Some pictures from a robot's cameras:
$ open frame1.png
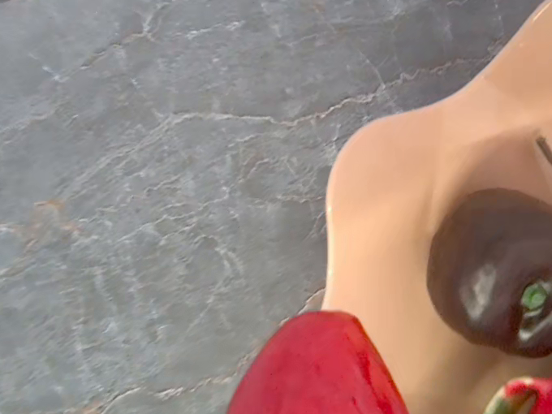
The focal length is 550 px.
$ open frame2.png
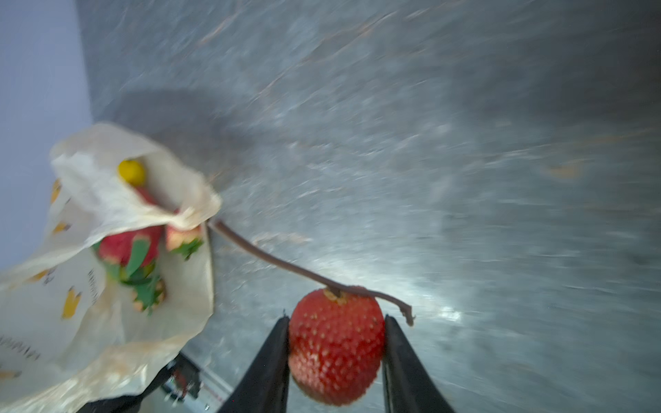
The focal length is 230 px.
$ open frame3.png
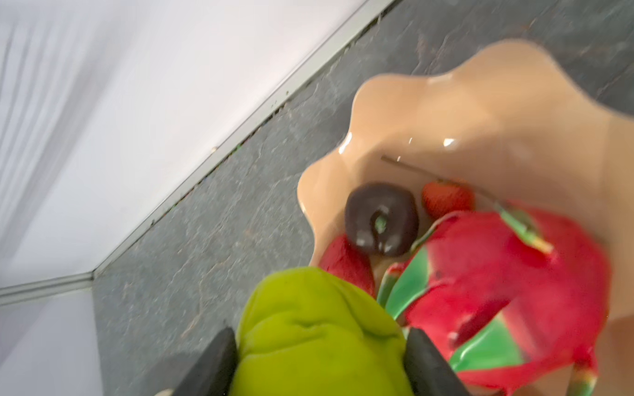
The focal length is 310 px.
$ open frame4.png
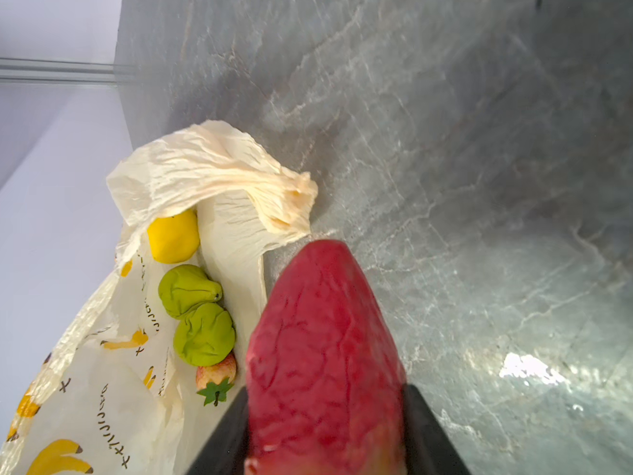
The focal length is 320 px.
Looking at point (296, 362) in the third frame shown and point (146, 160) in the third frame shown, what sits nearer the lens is point (296, 362) in the third frame shown.
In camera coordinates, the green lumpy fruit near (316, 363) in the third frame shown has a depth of 83mm.
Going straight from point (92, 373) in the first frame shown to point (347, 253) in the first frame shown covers 158mm.
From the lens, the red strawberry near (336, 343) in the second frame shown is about 74mm away.
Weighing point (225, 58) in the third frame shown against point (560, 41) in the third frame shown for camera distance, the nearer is point (560, 41) in the third frame shown.
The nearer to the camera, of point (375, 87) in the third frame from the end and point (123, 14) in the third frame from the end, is point (375, 87) in the third frame from the end.
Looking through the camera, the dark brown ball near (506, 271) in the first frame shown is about 178mm away.
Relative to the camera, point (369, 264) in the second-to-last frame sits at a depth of 255mm.
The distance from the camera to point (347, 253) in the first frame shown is 203mm.
